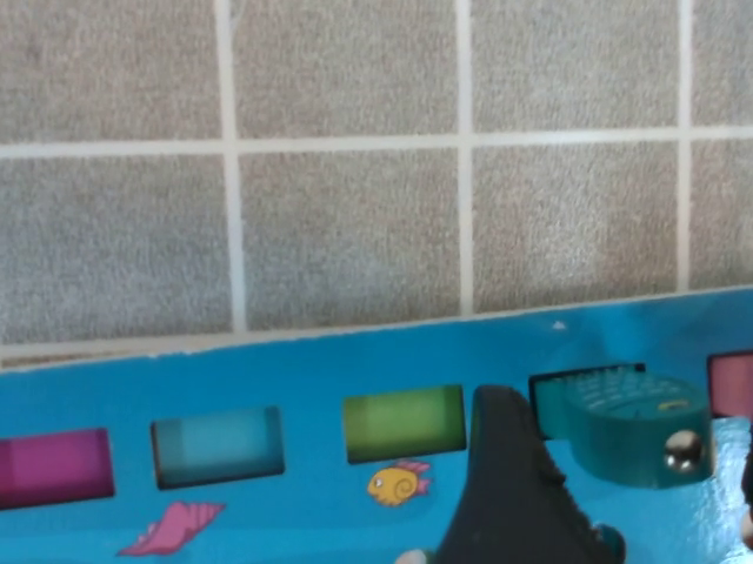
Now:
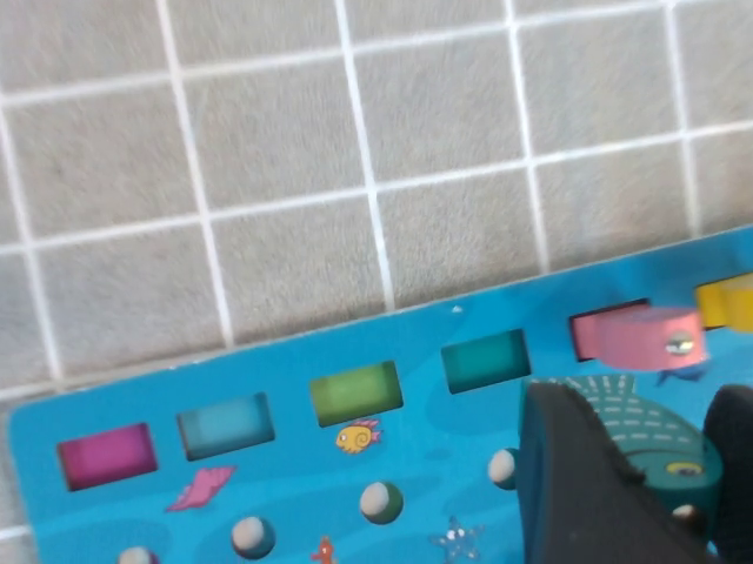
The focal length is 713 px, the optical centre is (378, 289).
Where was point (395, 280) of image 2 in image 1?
[479, 271]
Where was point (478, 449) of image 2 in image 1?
hidden
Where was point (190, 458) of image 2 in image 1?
[161, 486]
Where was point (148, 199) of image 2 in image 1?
[153, 109]
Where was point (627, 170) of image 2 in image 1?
out of view
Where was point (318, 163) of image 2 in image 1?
[397, 94]
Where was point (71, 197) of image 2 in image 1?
[44, 91]
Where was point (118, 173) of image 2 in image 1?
[115, 66]
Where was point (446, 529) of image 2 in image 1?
out of view
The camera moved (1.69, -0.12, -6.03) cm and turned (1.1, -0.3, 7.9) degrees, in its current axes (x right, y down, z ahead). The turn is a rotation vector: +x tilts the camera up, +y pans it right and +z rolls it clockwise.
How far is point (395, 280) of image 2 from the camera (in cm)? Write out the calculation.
Match in image 1: (479, 271)
Lens distortion: small
With the camera's turn undone = (479, 271) rotated by (-1.1, 0.3, -7.9) degrees = (480, 271)
Disparity in x = 480 - 395 = 85 px
Pixels from centre = 480 - 378 = 102 px
Depth = (focal length * move right - pixels from centre * move ahead) / disparity = (713 * 1.69 - 102 * (-6.03)) / 85 = (1204.97 - (-615.06)) / 85 = 1820.03 / 85 = 21.4 cm
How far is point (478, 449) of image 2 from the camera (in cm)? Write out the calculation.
Match in image 1: hidden, so can't triangulate
Estimated depth ~ 21.2 cm
